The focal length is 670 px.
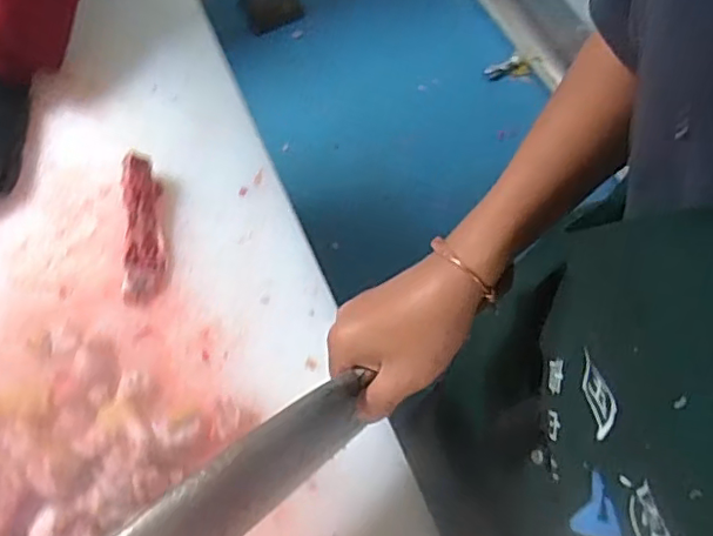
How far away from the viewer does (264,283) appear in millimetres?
625

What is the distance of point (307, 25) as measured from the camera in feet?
5.636

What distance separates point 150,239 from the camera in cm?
62.6

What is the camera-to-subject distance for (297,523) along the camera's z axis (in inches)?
21.67

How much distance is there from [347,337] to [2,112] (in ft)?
1.437

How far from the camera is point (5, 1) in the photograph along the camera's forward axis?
2.060 feet

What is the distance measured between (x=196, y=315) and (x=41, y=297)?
148 mm

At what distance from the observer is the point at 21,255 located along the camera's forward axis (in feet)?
2.074

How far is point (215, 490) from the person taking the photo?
16.10 inches

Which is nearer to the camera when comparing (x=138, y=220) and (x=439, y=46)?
(x=138, y=220)

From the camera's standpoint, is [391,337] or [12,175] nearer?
[391,337]

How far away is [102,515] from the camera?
52.9 cm

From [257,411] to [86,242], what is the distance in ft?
0.769

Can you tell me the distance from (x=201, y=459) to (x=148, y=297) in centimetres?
15.3

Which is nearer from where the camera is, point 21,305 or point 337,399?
point 337,399

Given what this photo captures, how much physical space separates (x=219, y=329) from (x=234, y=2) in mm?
1260

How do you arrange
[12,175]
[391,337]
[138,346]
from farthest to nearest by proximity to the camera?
[12,175]
[138,346]
[391,337]

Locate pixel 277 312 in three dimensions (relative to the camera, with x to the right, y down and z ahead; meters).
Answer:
(-0.073, 0.041, 0.616)

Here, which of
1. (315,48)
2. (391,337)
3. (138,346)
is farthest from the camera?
(315,48)

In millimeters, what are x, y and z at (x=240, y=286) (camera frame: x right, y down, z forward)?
(-109, 17, 624)

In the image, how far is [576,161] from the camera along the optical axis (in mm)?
445

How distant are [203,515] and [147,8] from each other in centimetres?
54.5

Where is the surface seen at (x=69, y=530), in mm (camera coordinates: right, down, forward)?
(-228, 209, 530)
